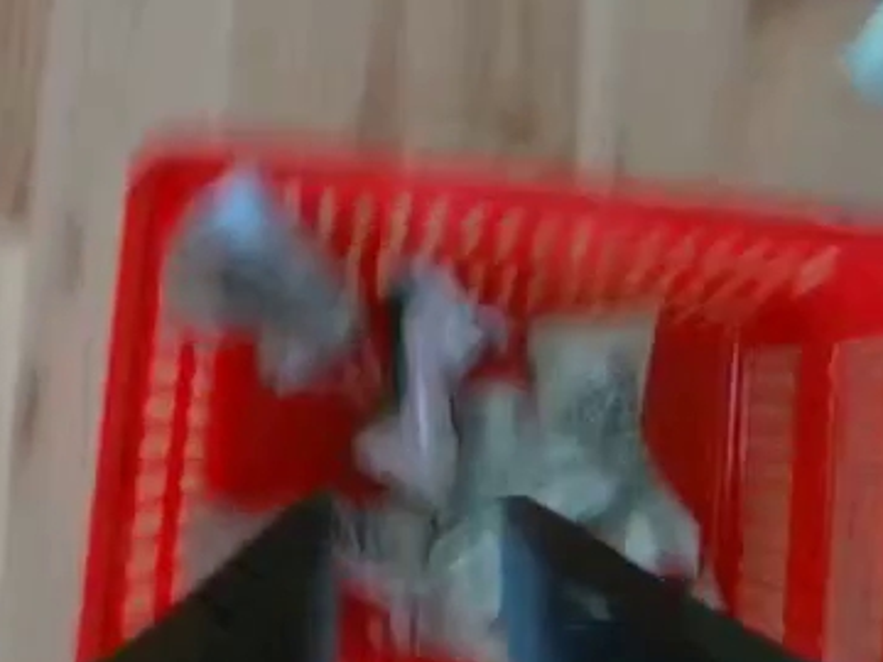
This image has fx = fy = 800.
Input: how far to strafe and how far to raise or lower to aim at the red basket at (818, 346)
Give it in centimetres. Digits only. Count left and down as positive.
Output: (-8.9, -0.8)
Input: How far must the jaws travel forward to reach the level of the red basket in centimetres? Digits only.
Output: 6.8
